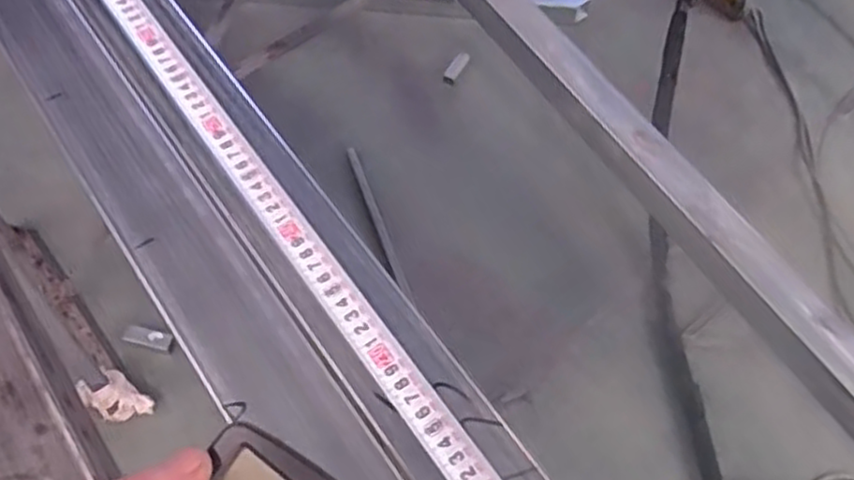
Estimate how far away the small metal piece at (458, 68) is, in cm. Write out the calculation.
Edges: (466, 52), (446, 83)
True size: about 8.5 cm
Apparent size = sqrt((466 - 446)^2 + (83 - 52)^2) = 37 px
Focal length: about 740 px
Depth = focal length * true size / apparent size = 740 * 8.5 / 37 = 170.0 cm
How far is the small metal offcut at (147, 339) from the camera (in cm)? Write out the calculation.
Edges: (124, 331), (172, 345)
True size: about 9.1 cm
Apparent size = sqrt((172 - 124)^2 + (345 - 331)^2) = 50 px
Depth = focal length * true size / apparent size = 740 * 9.1 / 50 = 134.7 cm
